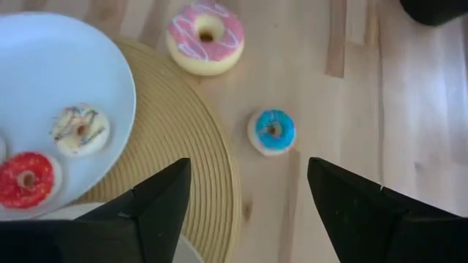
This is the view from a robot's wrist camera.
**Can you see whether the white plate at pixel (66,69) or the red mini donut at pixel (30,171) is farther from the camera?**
The white plate.

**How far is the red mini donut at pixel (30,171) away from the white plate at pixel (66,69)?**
4.0 inches.

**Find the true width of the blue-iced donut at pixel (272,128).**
1.9 inches.

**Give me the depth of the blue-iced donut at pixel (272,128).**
9.5 inches.

